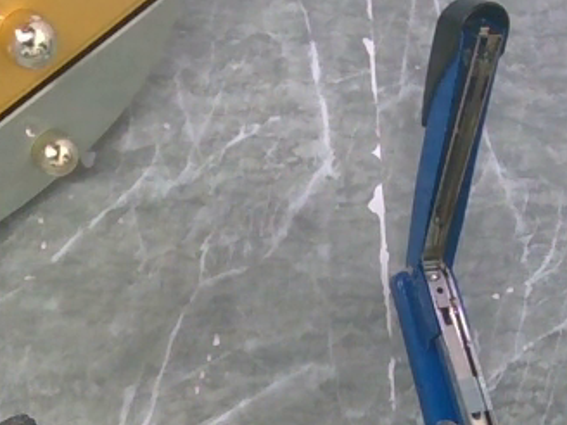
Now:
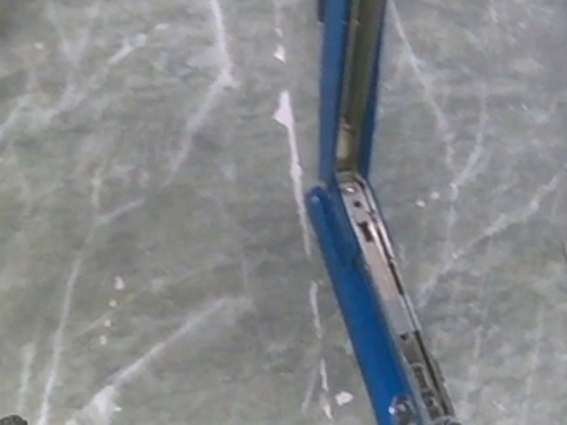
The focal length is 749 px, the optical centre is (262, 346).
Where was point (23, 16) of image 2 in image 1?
[155, 100]
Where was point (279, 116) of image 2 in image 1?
[372, 206]
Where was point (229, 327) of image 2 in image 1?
[311, 390]
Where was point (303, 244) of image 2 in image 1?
[385, 322]
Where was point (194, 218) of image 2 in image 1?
[288, 289]
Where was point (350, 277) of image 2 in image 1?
[427, 356]
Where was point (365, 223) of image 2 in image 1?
[446, 308]
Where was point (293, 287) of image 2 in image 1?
[373, 360]
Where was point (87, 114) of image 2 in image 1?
[202, 188]
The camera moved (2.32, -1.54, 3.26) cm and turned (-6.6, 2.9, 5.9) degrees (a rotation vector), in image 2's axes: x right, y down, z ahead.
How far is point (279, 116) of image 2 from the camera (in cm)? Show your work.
Match in image 1: (372, 206)
Lens distortion: small
Corrected for the turn = (372, 206) rotated by (6.6, -2.9, -5.9) degrees = (316, 107)
Shift in x = 316 - 279 = 37 px
Pixels from centre = 316 - 262 = 54 px
Depth = (focal length * move right - pixels from centre * move ahead) / shift = (749 * 2.32 - 54 * 3.26) / 37 = (1737.68 - 176.04) / 37 = 1561.64 / 37 = 42.2 cm
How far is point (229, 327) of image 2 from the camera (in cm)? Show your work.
Match in image 1: (311, 390)
Lens distortion: small
Corrected for the turn = (311, 390) rotated by (6.6, -2.9, -5.9) degrees = (273, 300)
Shift in x = 273 - 229 = 44 px
Pixels from centre = 273 - 262 = 11 px
Depth = (focal length * move right - pixels from centre * move ahead) / shift = (749 * 2.32 - 11 * 3.26) / 44 = (1737.68 - 35.86) / 44 = 1701.82 / 44 = 38.7 cm
